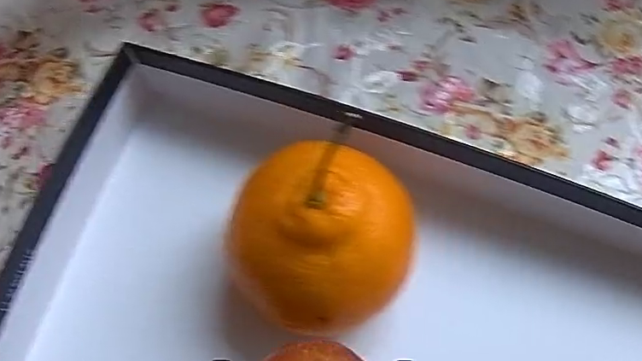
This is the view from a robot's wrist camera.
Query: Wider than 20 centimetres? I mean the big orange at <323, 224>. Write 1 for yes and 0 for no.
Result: 0
